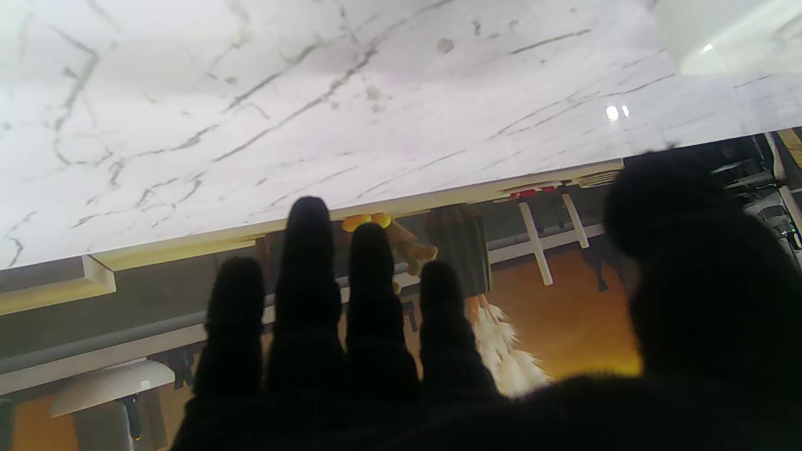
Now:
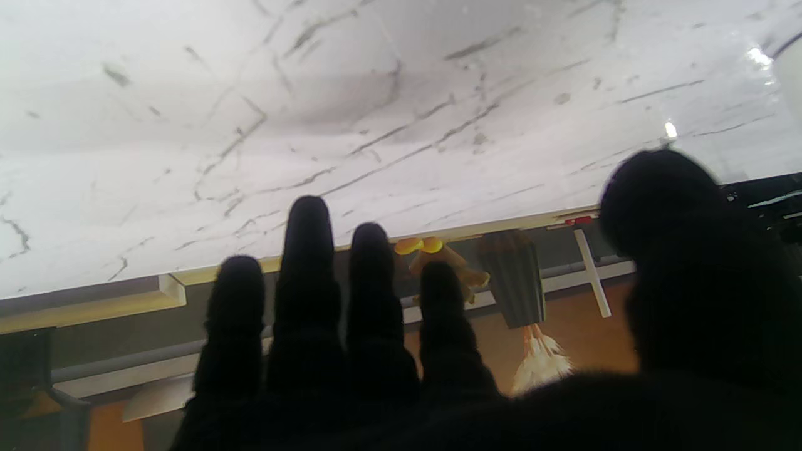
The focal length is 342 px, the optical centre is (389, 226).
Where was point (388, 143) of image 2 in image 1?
[267, 95]
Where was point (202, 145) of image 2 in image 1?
[34, 93]
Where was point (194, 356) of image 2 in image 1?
[128, 344]
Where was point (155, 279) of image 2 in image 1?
[76, 265]
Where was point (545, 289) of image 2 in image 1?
[491, 261]
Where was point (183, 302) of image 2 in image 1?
[112, 288]
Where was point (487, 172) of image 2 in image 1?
[397, 134]
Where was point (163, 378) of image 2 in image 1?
[93, 369]
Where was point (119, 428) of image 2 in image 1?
[47, 424]
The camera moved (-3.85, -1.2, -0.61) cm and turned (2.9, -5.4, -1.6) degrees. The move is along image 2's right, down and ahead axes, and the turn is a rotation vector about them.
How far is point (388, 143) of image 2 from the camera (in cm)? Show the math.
In image 1: (267, 95)
Lens distortion: small
Without the rotation = (267, 95) rotated by (-2.9, 5.4, 1.6) degrees = (307, 115)
Disparity in x = 307 - 388 = -81 px
Pixels from centre = 307 - 389 = -82 px
Depth = (focal length * move right - pixels from centre * move ahead) / disparity = (342 * (-3.85) - (-82) * (-0.61)) / (-81) = (-1316.7 - 50.02) / (-81) = -1366.72 / (-81) = 16.9 cm
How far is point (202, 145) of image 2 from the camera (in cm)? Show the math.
In image 1: (34, 93)
Lens distortion: too large to triangulate
Depth ≈ 14.2 cm
